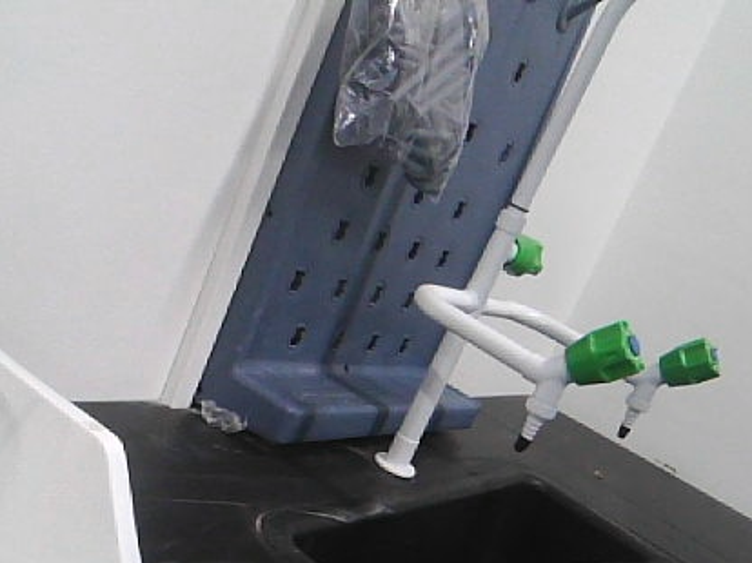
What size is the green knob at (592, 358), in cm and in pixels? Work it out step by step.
Actual size: about 5.4 cm
Edges: (567, 367), (638, 343)
Size in pixels = sqrt((638 - 567)^2 + (367 - 343)^2) = 75 px
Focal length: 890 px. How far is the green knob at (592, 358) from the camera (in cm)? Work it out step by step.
Depth = focal length * actual size / size in pixels = 890 * 5.4 / 75 = 64.1 cm
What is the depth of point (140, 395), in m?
0.778
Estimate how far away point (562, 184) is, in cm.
124.7
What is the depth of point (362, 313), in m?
0.935
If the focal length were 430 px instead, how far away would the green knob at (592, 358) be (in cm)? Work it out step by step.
Depth = focal length * actual size / size in pixels = 430 * 5.4 / 75 = 31.0 cm
